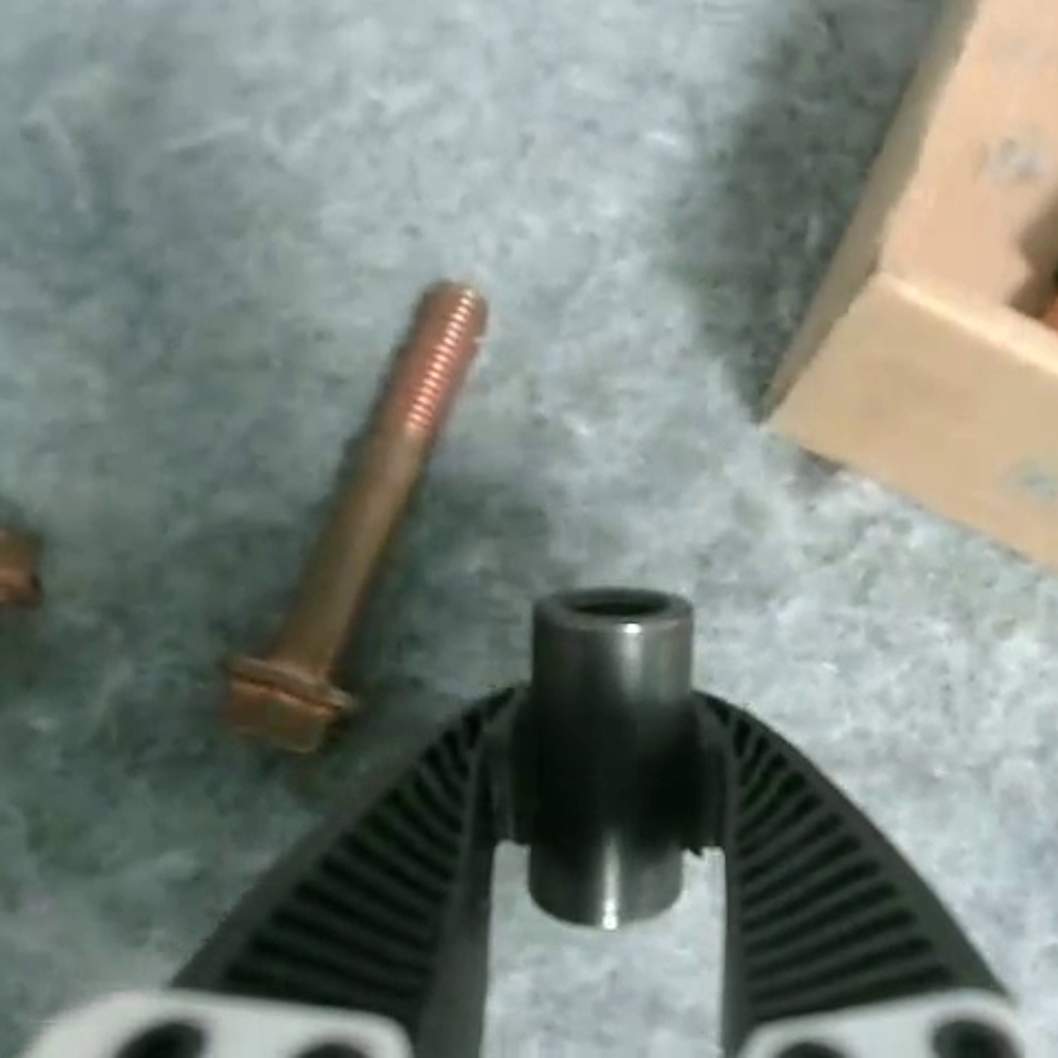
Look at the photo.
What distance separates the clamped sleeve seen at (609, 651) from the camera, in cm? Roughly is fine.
11 centimetres
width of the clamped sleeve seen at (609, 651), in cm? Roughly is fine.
2 centimetres
